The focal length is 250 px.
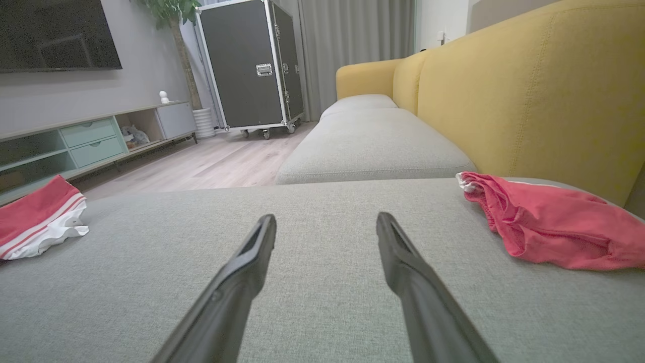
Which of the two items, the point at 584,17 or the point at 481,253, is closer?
the point at 481,253

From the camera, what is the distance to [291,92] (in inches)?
112.61

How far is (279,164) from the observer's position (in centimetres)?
195.0

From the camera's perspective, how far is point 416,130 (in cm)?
91.5

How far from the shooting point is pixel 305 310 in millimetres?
222

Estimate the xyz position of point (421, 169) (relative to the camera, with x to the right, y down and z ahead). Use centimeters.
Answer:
(25.3, -8.3, 63.7)

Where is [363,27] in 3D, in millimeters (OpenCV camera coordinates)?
(516, -2236, 3162)

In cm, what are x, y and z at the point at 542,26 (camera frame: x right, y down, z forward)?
(44.7, -35.6, 47.8)

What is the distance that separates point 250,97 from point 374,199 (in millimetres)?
2636

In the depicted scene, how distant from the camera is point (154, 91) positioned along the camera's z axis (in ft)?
9.28

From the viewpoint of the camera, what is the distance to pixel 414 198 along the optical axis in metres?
0.39

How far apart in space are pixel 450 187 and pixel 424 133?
0.52 m

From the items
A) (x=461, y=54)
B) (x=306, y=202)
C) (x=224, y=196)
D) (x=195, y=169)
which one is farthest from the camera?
(x=195, y=169)

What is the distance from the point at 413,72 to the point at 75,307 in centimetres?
184.3

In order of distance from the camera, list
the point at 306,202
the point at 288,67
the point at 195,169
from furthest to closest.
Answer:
the point at 288,67 > the point at 195,169 > the point at 306,202

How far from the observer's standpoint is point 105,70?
7.209 feet

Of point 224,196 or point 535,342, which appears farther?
point 224,196

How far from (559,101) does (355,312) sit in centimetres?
60.8

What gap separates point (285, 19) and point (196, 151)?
1.78 metres

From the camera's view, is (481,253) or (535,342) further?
(481,253)

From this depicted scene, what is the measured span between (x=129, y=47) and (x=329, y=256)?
343.1 cm

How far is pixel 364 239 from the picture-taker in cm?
30.4

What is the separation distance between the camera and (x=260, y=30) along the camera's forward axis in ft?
7.69
